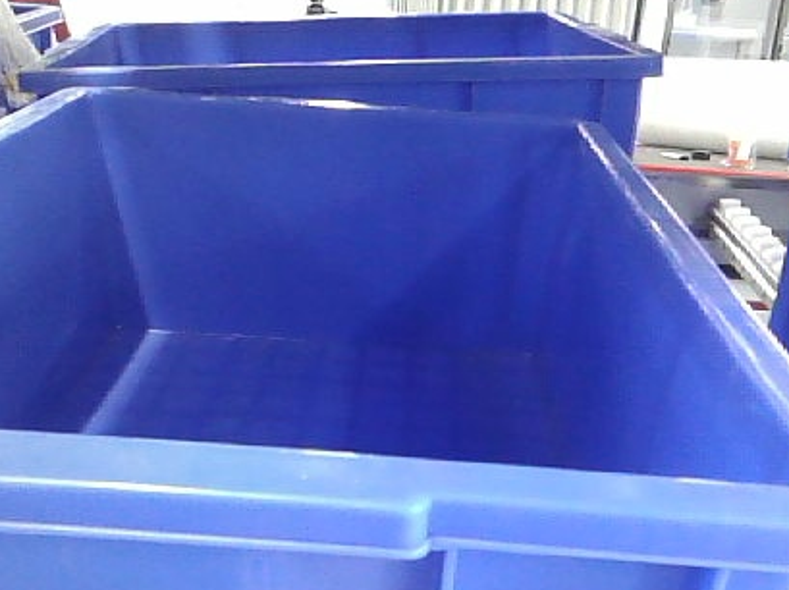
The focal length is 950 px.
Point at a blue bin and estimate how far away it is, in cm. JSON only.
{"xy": [598, 68], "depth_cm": 72.0}
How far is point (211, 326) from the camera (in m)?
0.702
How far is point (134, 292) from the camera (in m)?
0.692
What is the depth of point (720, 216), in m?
1.208
